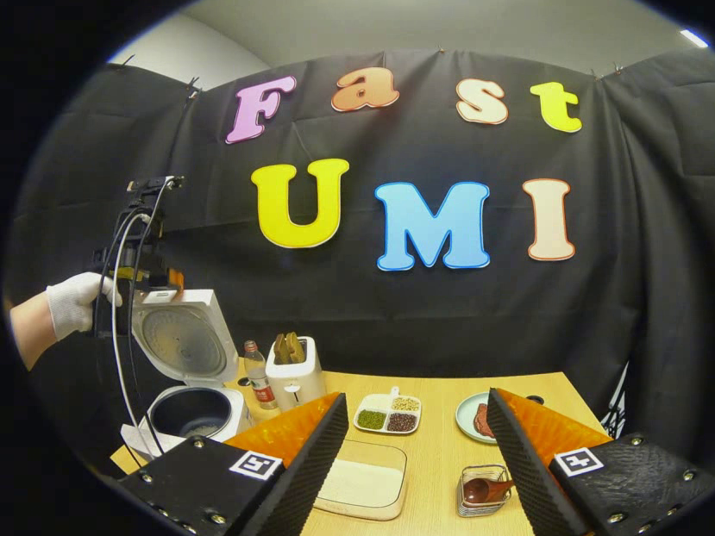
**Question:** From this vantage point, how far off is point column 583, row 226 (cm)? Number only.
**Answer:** 67.2

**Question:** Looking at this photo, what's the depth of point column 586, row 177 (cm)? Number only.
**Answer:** 64.9

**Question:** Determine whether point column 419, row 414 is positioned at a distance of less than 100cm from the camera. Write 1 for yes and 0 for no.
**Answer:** 1

